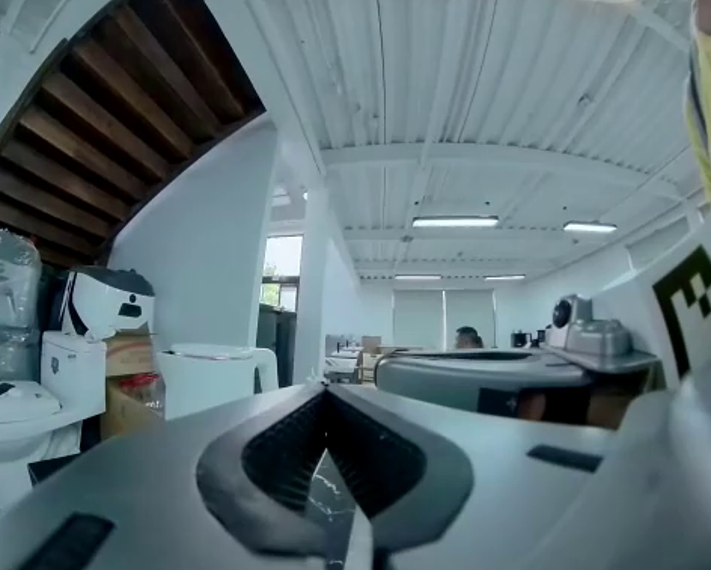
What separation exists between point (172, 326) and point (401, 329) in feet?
13.611

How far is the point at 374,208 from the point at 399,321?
2.465 meters

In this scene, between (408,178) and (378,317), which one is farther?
(378,317)

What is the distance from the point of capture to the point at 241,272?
1327mm

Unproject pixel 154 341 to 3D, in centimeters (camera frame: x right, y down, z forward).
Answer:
(-145.5, 45.0, 127.7)

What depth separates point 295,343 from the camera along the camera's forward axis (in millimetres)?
2145

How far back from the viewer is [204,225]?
4.714 ft

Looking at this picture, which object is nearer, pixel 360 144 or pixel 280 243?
pixel 360 144

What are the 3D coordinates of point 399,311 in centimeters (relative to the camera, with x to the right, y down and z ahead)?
(94.1, 56.0, 482.0)

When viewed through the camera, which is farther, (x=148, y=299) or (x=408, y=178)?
(x=408, y=178)

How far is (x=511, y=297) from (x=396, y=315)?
278.9 centimetres

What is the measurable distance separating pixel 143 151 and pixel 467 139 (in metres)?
2.964

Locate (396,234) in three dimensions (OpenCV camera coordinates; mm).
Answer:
(739, -881, 3941)

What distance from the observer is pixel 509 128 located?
5.885ft

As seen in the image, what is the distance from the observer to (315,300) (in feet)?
7.222

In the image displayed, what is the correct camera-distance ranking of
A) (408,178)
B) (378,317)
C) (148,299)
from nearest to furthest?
(148,299) < (408,178) < (378,317)

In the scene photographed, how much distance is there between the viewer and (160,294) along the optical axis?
1.353 metres

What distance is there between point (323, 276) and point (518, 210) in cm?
332.4

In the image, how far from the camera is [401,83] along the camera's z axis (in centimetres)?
142.3

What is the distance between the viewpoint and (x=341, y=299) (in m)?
4.457

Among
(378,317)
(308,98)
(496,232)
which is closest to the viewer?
(308,98)

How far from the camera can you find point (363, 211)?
3474 millimetres

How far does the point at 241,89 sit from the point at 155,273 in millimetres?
1637
